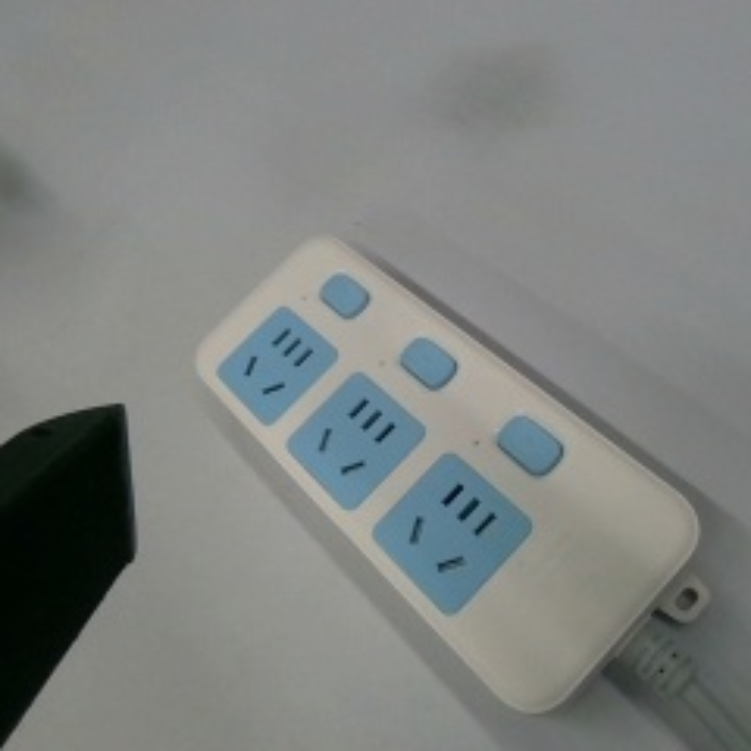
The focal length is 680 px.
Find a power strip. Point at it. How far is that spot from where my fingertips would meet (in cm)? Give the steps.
Where the fingertips would meet: at (440, 414), depth ≈ 11.2 cm
Power strip: at (524, 533), depth ≈ 18.2 cm
Ahead = object depth - fingertip depth = 18.2 - 11.2 = 7.0 cm
Right of the fingertips ≈ 2.8 cm
Down from the fingertips ≈ 3.6 cm
Straight-line distance = √(ahead² + right² + down²) = √(7.0² + 2.8² + 3.6²) = 8.4 cm
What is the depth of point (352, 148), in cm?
30.8
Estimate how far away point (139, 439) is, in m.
0.27
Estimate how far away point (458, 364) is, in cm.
21.1
